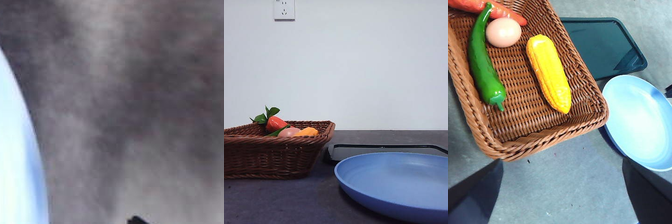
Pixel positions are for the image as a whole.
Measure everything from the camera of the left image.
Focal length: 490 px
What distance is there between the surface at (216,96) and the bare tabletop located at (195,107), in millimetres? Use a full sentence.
The distance separating the surface at (216,96) and the bare tabletop located at (195,107) is roughly 6 mm.
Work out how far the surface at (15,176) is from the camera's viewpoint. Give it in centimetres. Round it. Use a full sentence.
In camera coordinates, the surface at (15,176) has a depth of 15 cm.
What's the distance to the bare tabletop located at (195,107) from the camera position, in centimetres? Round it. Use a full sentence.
From the viewpoint of this photo, the bare tabletop located at (195,107) is 15 cm away.
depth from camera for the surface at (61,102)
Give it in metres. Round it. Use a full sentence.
The distance between the lens and the surface at (61,102) is 0.15 m.
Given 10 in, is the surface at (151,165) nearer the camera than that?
yes
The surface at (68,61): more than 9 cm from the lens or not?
yes
